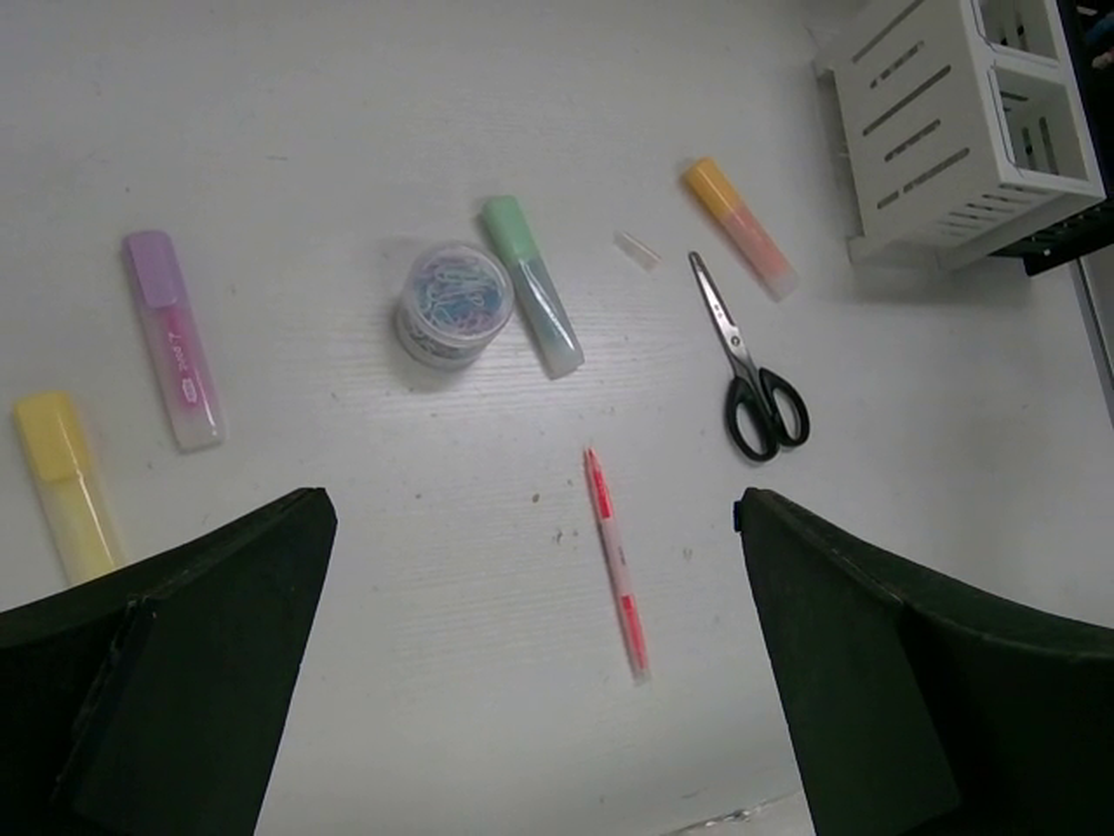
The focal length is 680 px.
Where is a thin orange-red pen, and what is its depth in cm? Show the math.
Position in the image: (615, 558)
Opposite edges: (588, 450), (643, 680)
Size in pixels = sqrt((643 - 588)**2 + (680 - 450)**2) = 236 px
Actual size ~ 14.5 cm
Depth = focal length * actual size / size in pixels = 680 * 14.5 / 236 = 41.8 cm
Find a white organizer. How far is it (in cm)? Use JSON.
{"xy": [966, 122], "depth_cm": 45.0}
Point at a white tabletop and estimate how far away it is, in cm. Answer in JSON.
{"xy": [348, 105], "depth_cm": 42.1}
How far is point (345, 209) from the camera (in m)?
0.406
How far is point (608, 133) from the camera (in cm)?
48.6
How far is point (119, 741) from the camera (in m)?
0.079
